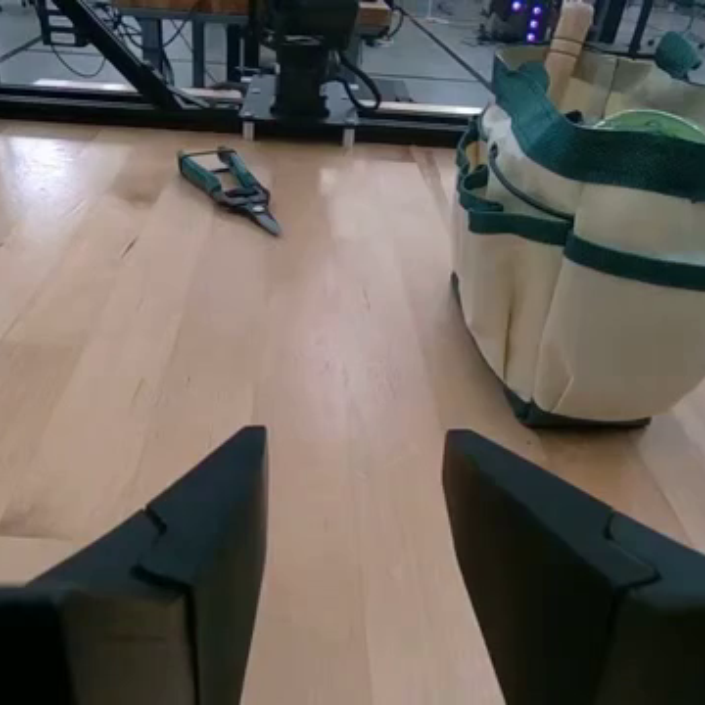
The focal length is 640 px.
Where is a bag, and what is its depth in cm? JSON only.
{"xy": [617, 265], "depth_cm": 24.7}
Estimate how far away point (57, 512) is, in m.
0.255
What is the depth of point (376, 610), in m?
0.229
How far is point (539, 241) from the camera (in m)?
0.266
